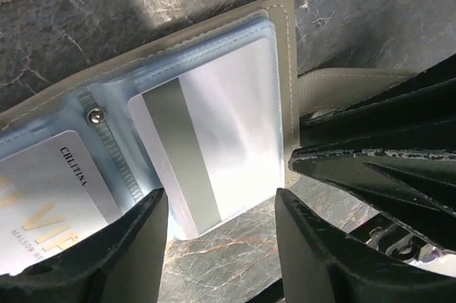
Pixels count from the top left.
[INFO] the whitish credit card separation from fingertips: 7.7 cm
